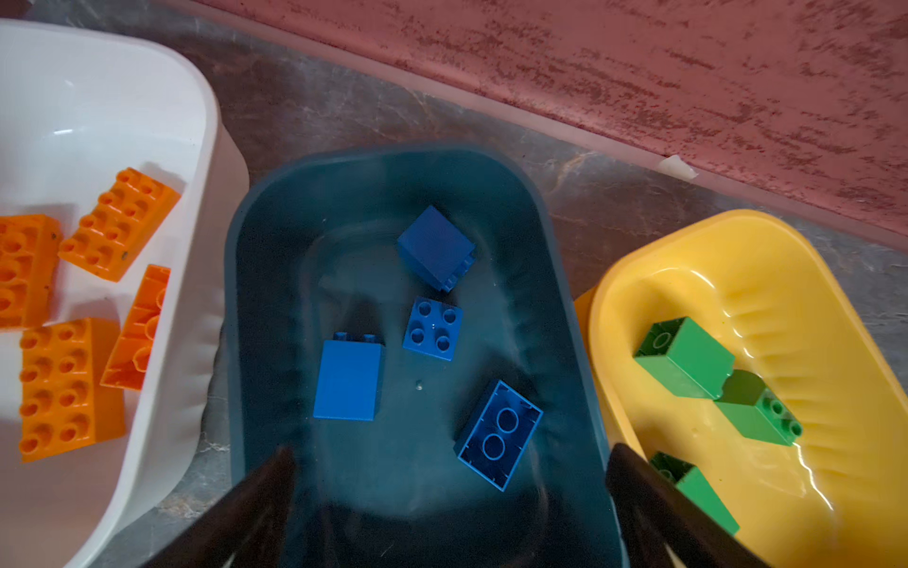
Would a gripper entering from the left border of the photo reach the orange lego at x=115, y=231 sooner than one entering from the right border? Yes.
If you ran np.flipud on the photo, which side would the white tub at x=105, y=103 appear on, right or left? Left.
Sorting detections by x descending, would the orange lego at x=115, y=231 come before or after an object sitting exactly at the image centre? After.
